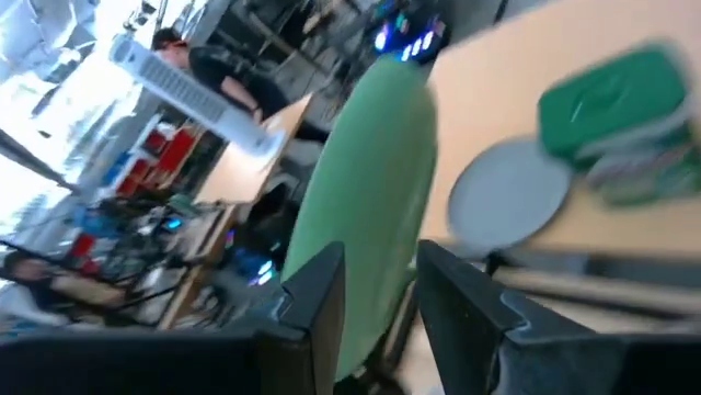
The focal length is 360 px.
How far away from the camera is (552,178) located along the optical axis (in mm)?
679

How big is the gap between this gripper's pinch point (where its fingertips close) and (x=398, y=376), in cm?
70.7

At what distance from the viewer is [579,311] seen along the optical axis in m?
0.535

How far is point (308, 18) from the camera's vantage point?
4130 millimetres

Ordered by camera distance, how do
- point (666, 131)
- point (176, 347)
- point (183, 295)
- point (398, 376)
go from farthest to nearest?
point (183, 295) > point (398, 376) > point (666, 131) > point (176, 347)

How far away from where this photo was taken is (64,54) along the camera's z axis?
3.975 metres

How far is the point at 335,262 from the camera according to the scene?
86mm

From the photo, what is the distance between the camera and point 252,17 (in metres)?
4.003

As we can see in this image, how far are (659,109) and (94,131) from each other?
503.3cm

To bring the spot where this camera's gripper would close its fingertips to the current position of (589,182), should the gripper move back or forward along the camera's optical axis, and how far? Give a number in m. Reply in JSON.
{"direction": "forward", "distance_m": 0.416}

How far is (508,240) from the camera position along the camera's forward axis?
0.679 m

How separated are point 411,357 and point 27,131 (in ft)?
16.472

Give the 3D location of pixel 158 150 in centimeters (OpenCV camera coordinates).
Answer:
(-221.3, -51.8, 408.4)

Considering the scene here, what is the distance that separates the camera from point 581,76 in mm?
513

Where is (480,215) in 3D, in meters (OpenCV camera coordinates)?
(0.276, 0.041, 0.770)

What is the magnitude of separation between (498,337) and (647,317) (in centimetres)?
56.5

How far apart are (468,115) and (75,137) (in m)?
4.680

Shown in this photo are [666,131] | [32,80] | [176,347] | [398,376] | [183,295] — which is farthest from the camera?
[32,80]

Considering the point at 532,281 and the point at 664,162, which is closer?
the point at 664,162

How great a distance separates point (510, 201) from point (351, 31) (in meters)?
3.732

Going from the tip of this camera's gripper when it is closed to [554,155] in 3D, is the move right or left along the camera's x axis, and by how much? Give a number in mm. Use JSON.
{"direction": "right", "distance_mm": 272}

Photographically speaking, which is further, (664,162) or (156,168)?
(156,168)

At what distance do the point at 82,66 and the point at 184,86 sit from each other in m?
3.158

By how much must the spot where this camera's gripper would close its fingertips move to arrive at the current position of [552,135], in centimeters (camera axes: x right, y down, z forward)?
(27.0, -10.3, 39.1)

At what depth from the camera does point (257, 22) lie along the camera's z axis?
4028 millimetres

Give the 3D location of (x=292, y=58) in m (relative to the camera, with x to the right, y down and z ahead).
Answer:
(-0.690, -1.609, 4.200)

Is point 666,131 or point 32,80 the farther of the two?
point 32,80
